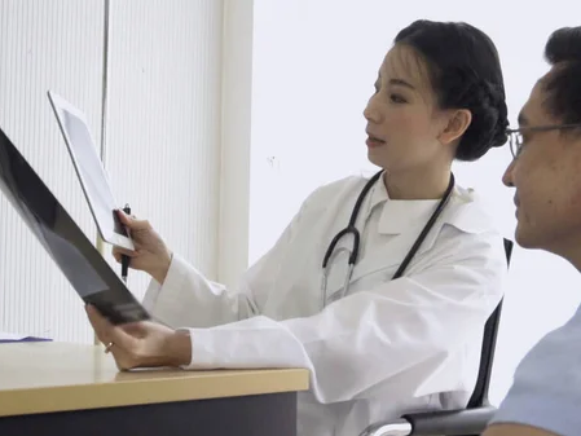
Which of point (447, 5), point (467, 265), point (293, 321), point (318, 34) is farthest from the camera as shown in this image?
point (318, 34)

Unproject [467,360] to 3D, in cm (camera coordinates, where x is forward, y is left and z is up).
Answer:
(163, -30, -24)

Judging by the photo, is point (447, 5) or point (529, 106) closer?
point (529, 106)

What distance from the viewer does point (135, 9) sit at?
119 inches

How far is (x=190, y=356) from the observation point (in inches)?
44.0

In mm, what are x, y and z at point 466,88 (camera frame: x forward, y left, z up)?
(1703, -315, 232)

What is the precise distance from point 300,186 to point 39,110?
3.09 ft

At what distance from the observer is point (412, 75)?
1.72 meters

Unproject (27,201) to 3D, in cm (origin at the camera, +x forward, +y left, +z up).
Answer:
(100, 28, 2)

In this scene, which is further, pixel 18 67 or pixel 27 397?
pixel 18 67

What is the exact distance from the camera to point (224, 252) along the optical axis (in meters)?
3.30

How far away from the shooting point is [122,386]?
3.12ft

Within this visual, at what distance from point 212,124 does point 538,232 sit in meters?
2.37

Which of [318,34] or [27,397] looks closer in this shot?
[27,397]

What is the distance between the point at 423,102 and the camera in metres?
1.71

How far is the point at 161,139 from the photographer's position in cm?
311

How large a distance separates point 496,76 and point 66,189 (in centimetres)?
152

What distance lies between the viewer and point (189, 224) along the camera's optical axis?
3.20 metres

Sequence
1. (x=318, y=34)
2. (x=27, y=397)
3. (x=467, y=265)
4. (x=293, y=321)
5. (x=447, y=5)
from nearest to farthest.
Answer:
(x=27, y=397)
(x=293, y=321)
(x=467, y=265)
(x=447, y=5)
(x=318, y=34)

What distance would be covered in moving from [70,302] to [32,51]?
29.4 inches

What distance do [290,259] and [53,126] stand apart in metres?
1.26

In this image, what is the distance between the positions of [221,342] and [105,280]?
183 mm

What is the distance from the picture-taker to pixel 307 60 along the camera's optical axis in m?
3.25
